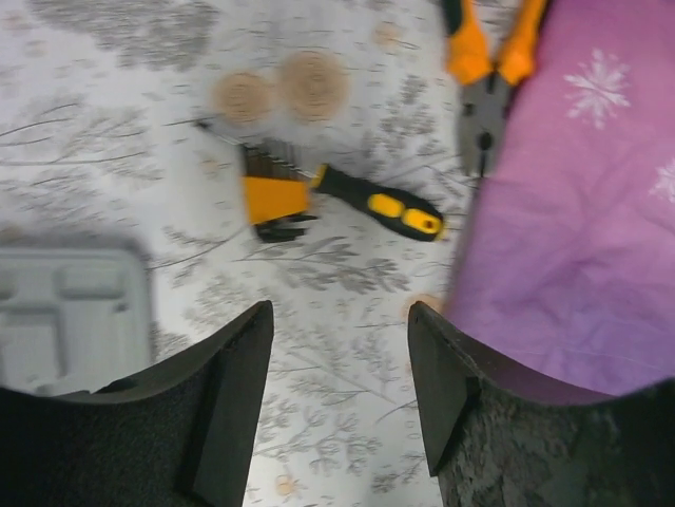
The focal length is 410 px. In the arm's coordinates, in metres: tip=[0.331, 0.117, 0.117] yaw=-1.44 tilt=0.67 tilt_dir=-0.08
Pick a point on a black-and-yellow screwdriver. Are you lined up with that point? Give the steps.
Black-and-yellow screwdriver: pixel (406, 213)
Spot straight below the gripper: (312, 247)
Error right in the picture ≈ 0.052 m
Error up in the picture ≈ 0.022 m
Picture right, in the arm's axes = (cos(yaw), sin(yaw)) = (cos(-1.44), sin(-1.44)) = (0.130, -0.991)
Picture up, in the arm's axes = (-sin(yaw), cos(yaw)) = (0.991, 0.130)
Move = error right × picture right + error up × picture up = 0.052 × (0.130, -0.991) + 0.022 × (0.991, 0.130) = (0.029, -0.049) m
New position = tip + move = (0.331, 0.117) + (0.029, -0.049) = (0.360, 0.068) m
Length of the move = √(0.029² + (-0.049)²) = 0.057 m
Lined up (within 0.02 m)? 0.057 ≥ 0.02, so no
